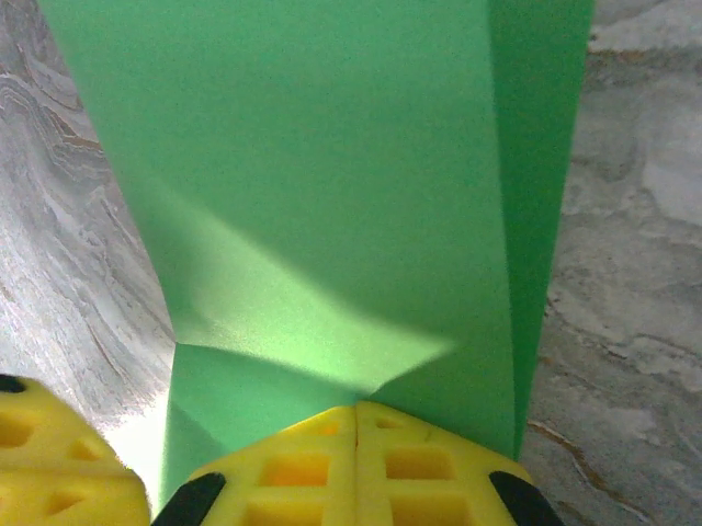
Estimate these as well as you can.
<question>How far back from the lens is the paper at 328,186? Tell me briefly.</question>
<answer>About 8.4 centimetres from the camera.</answer>
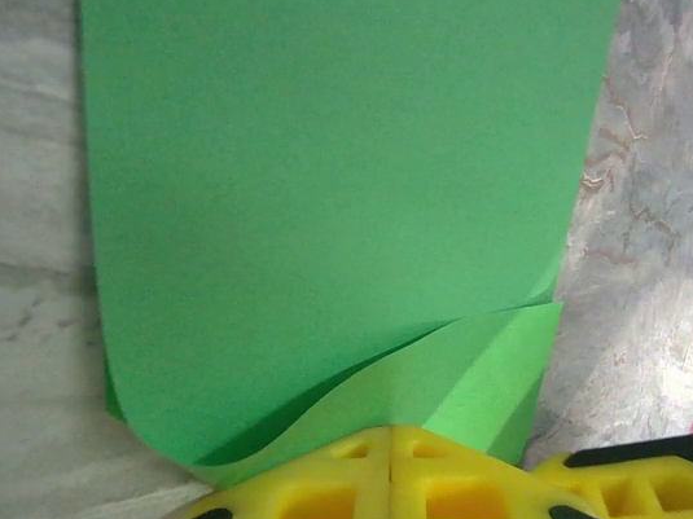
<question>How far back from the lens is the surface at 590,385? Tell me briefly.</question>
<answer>About 16.6 centimetres from the camera.</answer>
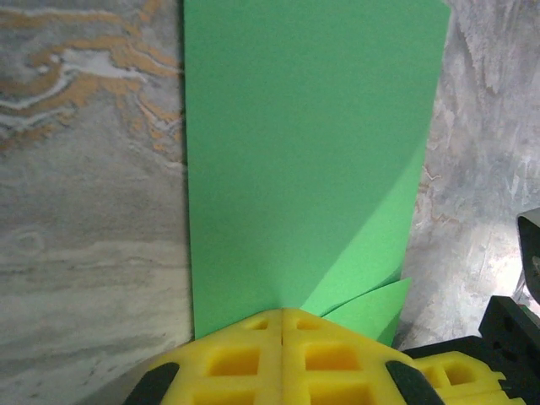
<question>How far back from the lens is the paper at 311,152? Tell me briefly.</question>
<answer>About 8.6 centimetres from the camera.</answer>
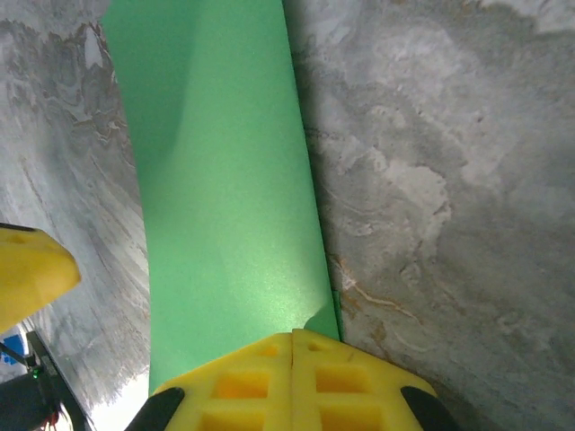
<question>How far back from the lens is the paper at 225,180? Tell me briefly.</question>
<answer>About 10.5 centimetres from the camera.</answer>
